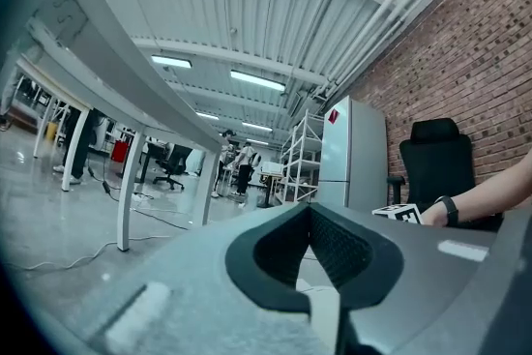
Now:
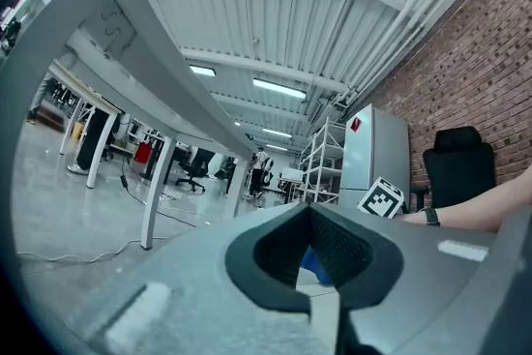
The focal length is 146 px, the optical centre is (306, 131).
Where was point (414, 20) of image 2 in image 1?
[394, 14]
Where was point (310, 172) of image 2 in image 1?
[290, 165]
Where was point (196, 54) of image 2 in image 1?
[172, 45]
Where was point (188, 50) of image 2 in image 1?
[163, 41]
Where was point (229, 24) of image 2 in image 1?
[206, 14]
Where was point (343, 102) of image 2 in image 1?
[323, 94]
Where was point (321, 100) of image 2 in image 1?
[301, 92]
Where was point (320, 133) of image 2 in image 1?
[300, 125]
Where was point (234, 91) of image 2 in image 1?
[211, 84]
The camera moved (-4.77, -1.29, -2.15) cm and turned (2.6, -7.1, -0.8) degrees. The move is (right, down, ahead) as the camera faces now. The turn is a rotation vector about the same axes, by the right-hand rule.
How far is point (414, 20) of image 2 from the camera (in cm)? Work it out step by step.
Same point in image 1: (394, 14)
Lens distortion: too large to triangulate
Estimated depth ≈ 122.8 cm
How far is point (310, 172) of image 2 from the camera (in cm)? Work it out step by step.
Same point in image 1: (290, 165)
Lens distortion: small
Without the rotation = (290, 165) rotated by (-2.6, 7.1, 0.8) degrees = (308, 172)
Shift in x = 308 - 310 = -2 px, too small to triangulate
Estimated depth ≈ 295.9 cm
